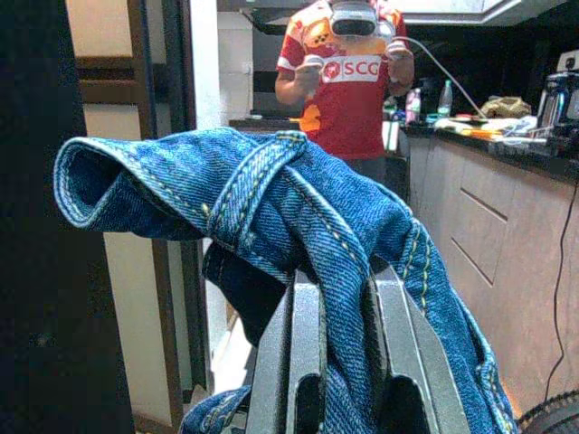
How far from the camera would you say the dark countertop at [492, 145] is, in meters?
About 1.268 m
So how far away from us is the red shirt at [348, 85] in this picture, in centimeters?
About 119.0 cm
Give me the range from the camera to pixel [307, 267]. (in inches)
About 3.8 in
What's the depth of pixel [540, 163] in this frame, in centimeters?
About 99.7 cm
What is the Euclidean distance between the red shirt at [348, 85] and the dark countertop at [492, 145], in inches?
About 21.3 in
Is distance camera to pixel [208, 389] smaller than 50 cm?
No
